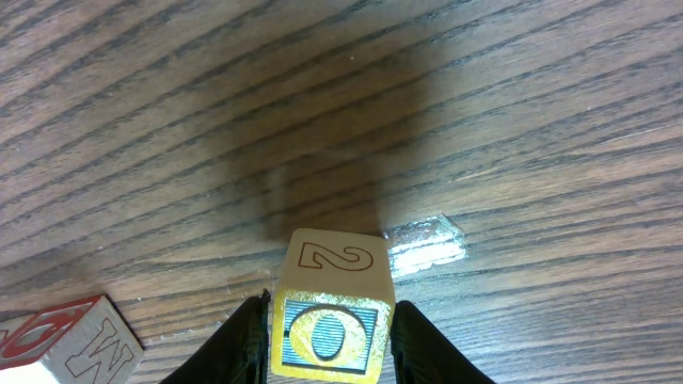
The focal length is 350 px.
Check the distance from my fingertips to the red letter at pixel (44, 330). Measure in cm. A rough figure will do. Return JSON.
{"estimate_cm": 10}

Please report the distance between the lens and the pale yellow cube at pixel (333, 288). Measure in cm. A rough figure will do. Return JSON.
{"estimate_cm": 9}

